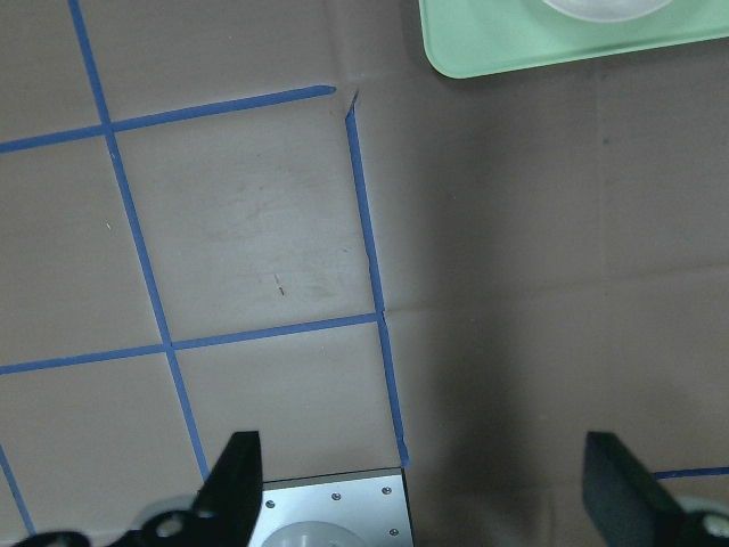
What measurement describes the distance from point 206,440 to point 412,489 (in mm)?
253

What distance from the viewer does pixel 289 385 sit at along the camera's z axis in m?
0.602

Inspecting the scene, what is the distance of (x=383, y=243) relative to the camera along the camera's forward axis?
556 mm

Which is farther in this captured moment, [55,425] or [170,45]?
[55,425]

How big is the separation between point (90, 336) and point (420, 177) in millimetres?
407

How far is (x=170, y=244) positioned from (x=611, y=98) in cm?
47.1

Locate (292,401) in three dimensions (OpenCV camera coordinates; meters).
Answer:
(-0.089, 0.149, 0.607)

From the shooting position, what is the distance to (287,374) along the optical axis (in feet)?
1.963

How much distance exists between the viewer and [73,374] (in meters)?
0.605

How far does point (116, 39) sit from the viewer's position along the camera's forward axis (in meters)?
0.510

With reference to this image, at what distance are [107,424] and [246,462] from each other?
22.71 inches

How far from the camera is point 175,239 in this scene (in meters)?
0.560

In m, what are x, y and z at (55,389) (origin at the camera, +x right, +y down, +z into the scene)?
(-0.365, 0.136, 0.611)

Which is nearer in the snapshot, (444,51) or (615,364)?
(444,51)

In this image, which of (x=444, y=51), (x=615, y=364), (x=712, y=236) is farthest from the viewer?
(x=615, y=364)

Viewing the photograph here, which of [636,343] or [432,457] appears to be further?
[432,457]

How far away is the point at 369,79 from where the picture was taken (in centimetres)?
51.4

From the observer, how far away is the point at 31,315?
587mm

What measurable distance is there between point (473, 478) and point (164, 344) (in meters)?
0.392

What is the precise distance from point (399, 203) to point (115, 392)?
1.288ft

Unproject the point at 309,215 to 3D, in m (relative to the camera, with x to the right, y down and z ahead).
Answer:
(-0.063, -0.059, 0.550)

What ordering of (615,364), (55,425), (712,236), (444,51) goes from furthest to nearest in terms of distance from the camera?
(55,425), (615,364), (712,236), (444,51)

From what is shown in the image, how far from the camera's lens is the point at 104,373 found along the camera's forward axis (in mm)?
604
